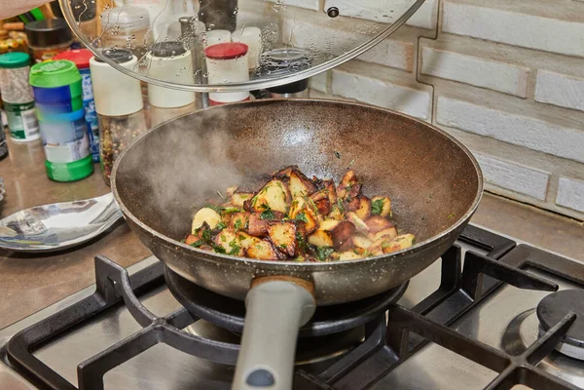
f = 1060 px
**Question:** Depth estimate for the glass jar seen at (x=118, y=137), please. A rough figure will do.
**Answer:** It's 1.3 m away.

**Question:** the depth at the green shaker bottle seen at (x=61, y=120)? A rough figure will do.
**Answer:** Roughly 1.3 m from the viewpoint.

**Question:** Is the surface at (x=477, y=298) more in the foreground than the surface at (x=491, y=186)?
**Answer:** Yes

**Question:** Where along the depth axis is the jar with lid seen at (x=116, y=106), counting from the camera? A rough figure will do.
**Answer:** The camera is 1.2 m from the jar with lid seen at (x=116, y=106).

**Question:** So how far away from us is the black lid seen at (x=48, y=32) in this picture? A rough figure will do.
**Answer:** About 1.4 m from the camera.

